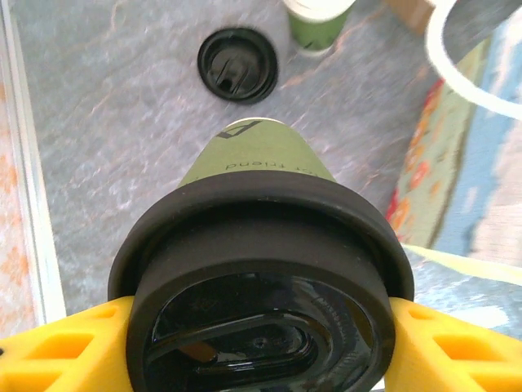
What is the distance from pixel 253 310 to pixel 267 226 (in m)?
0.021

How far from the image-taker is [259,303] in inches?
2.98

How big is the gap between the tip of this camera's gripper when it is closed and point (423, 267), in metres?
0.371

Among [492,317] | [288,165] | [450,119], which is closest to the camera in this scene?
[288,165]

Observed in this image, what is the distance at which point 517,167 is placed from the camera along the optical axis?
0.192 meters

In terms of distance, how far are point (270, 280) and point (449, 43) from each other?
18.72 inches

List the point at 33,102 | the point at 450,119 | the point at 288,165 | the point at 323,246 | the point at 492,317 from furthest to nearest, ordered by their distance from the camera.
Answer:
the point at 33,102
the point at 492,317
the point at 450,119
the point at 288,165
the point at 323,246

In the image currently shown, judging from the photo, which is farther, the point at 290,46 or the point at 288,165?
the point at 290,46

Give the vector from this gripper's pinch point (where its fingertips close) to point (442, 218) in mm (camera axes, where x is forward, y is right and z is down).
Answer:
(170, 152, -17)

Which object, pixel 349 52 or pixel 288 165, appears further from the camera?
pixel 349 52

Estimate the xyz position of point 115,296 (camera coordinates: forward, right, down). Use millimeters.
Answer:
(89, -39, 28)

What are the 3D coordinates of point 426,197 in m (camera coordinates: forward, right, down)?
(0.308, 0.163, 0.000)

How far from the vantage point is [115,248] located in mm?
439

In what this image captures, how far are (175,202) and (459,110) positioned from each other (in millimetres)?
319

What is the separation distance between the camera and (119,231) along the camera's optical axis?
440 millimetres

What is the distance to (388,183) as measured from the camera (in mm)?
410

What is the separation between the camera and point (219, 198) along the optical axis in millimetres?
73

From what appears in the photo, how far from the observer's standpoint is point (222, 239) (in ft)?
0.228

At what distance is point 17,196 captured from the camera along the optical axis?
50.1 centimetres

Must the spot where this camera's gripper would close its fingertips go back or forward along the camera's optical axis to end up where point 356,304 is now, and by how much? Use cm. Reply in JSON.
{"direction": "back", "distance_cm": 2.1}

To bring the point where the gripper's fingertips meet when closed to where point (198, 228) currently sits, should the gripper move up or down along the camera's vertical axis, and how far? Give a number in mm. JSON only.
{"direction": "up", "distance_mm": 27}

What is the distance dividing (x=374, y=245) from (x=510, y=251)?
145mm

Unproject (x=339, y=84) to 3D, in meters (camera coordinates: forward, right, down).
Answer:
(0.424, 0.110, -0.149)

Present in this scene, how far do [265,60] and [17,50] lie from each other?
392mm

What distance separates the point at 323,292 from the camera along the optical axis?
7.3 cm

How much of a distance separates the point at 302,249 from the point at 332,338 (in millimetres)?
29

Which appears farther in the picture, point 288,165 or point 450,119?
point 450,119
